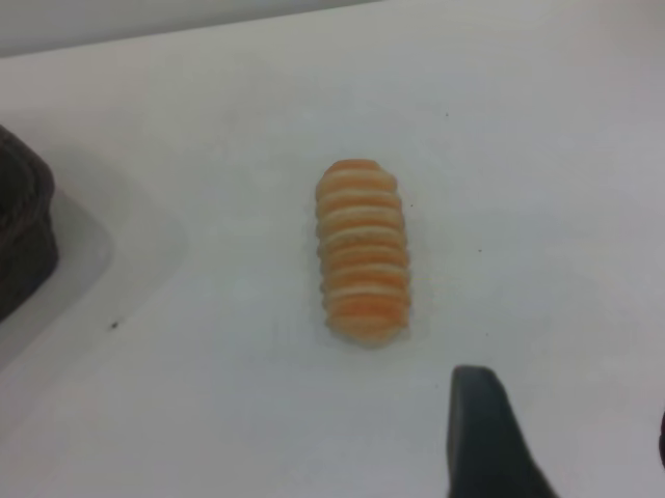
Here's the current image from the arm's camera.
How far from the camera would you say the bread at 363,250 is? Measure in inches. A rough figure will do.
Around 17 in
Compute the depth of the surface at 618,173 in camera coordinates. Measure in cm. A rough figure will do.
Around 48 cm
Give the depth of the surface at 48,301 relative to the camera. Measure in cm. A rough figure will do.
Around 49 cm
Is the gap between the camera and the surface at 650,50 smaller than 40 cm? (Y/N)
N
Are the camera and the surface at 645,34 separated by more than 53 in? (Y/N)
N
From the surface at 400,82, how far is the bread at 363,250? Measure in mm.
Around 207 mm
